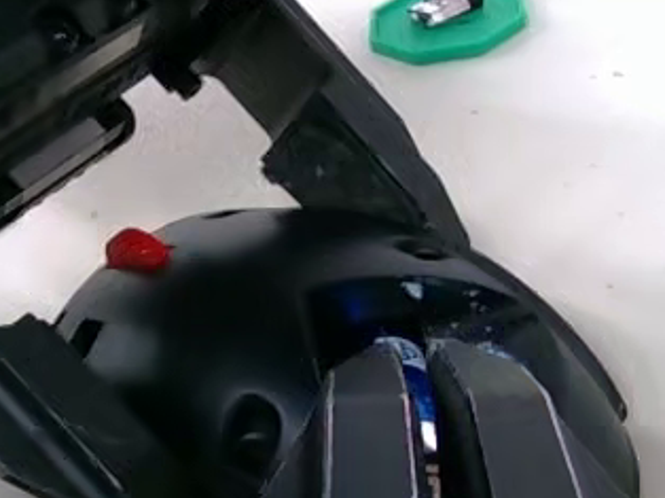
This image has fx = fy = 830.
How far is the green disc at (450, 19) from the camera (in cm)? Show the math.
Real size ≈ 4.4 cm
Edge pixels: (371, 31), (526, 8)
Size in pixels = √((526 − 371)² + (31 − 8)²) = 157 px
Depth = focal length × real size / size in pixels = 830 × 4.4 / 157 = 23.3 cm
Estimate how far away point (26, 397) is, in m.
0.11
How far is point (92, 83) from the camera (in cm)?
13.4
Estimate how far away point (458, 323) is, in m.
0.12
